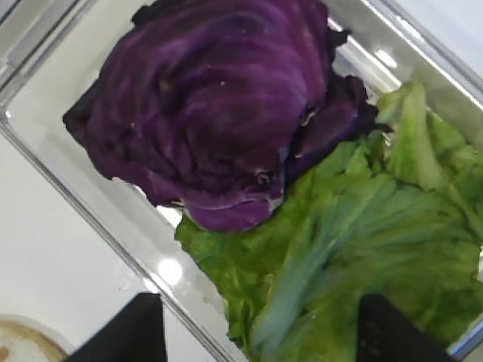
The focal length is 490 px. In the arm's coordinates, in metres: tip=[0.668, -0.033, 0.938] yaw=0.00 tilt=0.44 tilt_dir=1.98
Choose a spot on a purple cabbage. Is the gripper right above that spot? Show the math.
Purple cabbage: at (220, 99)
Where the gripper would land: (293, 284)
Gap right in the picture ≈ -0.029 m
Gap up in the picture ≈ 0.072 m
Picture right, in the arm's axes = (cos(yaw), sin(yaw)) = (cos(0.00), sin(0.00)) = (1.000, 0.000)
Picture up, in the arm's axes = (-sin(yaw), cos(yaw)) = (0.000, 1.000)
Move = gap right × picture right + gap up × picture up = -0.029 × (1.000, 0.000) + 0.072 × (0.000, 1.000) = (-0.029, 0.072) m
Target = tip + move = (0.668, -0.033) + (-0.029, 0.072) = (0.639, 0.039) m
Distance to move = √((-0.029)² + 0.072²) = 0.078 m
Lined up (within 0.02 m)? 0.078 ≥ 0.02, so no
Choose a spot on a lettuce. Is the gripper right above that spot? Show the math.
Lettuce: at (361, 251)
Where the gripper would land: (293, 284)
Gap right in the picture ≈ 0.025 m
Gap up in the picture ≈ 0.012 m
Picture right, in the arm's axes = (cos(yaw), sin(yaw)) = (cos(0.00), sin(0.00)) = (1.000, 0.000)
Picture up, in the arm's axes = (-sin(yaw), cos(yaw)) = (0.000, 1.000)
Move = gap right × picture right + gap up × picture up = 0.025 × (1.000, 0.000) + 0.012 × (0.000, 1.000) = (0.025, 0.012) m
Target = tip + move = (0.668, -0.033) + (0.025, 0.012) = (0.693, -0.021) m
Distance to move = √(0.025² + 0.012²) = 0.028 m
Lined up (within 0.02 m)? 0.028 ≥ 0.02, so no
